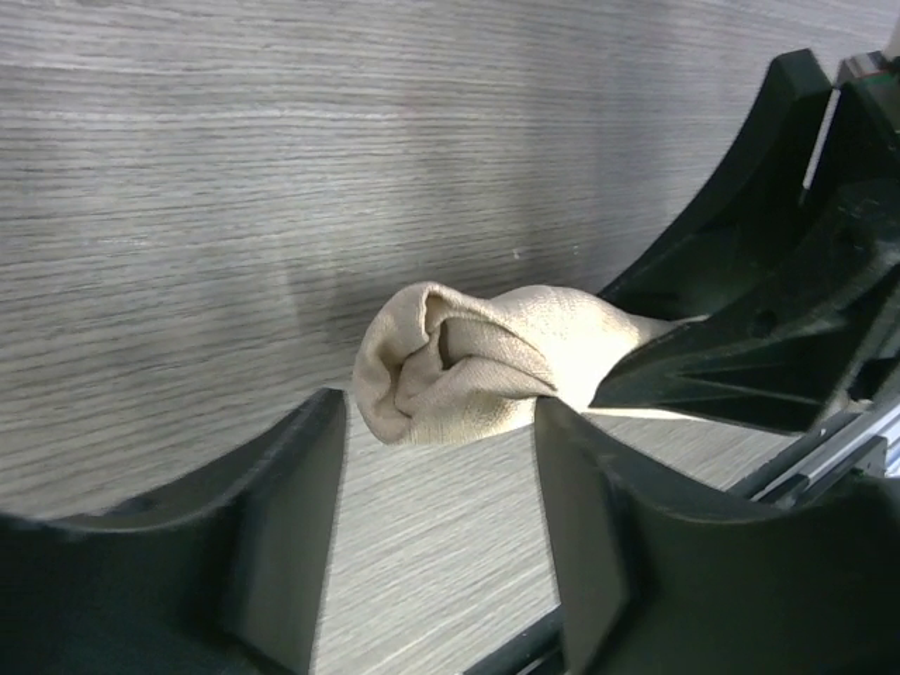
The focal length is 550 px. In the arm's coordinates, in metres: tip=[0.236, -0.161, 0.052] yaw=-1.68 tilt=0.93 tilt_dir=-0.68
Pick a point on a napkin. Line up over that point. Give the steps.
Napkin: at (457, 363)
Going straight down, the gripper lands at: (438, 408)
Offset right in the picture ≈ 0.006 m
Offset up in the picture ≈ 0.012 m
Picture right, in the arm's axes = (cos(yaw), sin(yaw)) = (cos(-1.68), sin(-1.68)) = (-0.109, -0.994)
Picture up, in the arm's axes = (-sin(yaw), cos(yaw)) = (0.994, -0.109)
Move = offset right * picture right + offset up * picture up = 0.006 * (-0.109, -0.994) + 0.012 * (0.994, -0.109) = (0.011, -0.007) m
Target = tip + move = (0.236, -0.161) + (0.011, -0.007) = (0.247, -0.168) m
Length of the move = sqrt(0.011^2 + (-0.007)^2) = 0.013 m
Lined up already (within 0.02 m)? 0.013 < 0.02, so yes
